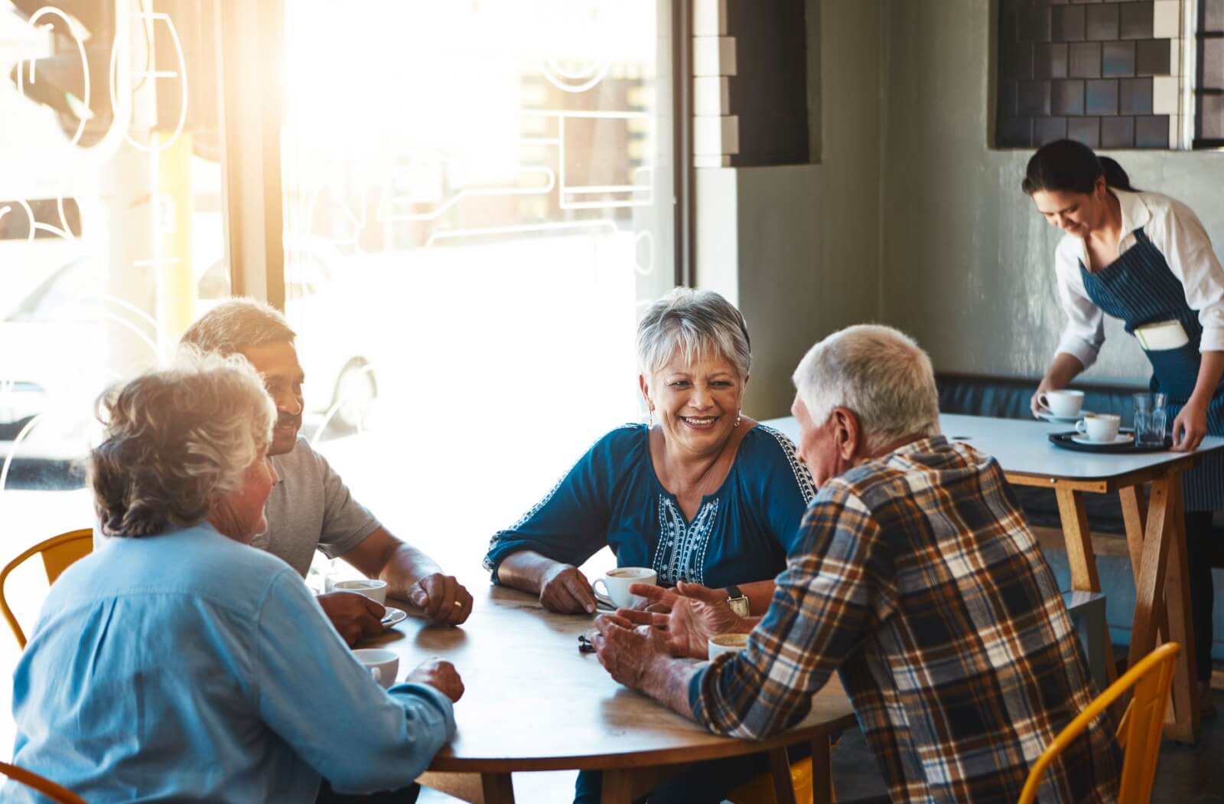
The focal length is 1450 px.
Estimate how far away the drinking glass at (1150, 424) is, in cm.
382.0
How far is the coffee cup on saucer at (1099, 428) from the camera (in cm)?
386.9
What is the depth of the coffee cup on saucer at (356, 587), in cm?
235.9
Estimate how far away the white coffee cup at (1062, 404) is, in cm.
412.9
